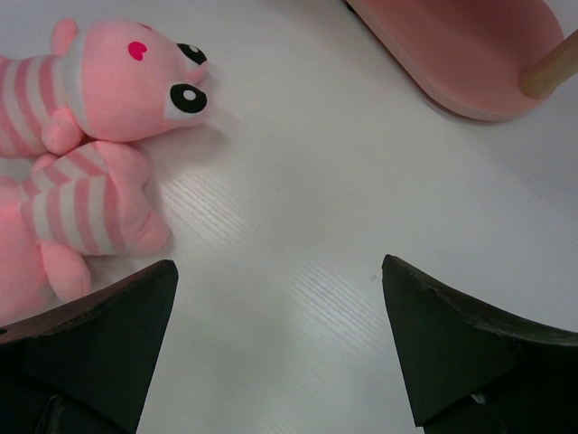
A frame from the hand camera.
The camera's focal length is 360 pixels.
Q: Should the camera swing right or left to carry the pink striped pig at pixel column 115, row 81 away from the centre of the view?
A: right
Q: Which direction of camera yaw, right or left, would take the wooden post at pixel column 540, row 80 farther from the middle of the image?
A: left
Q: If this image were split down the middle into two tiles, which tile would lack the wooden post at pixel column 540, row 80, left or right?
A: left
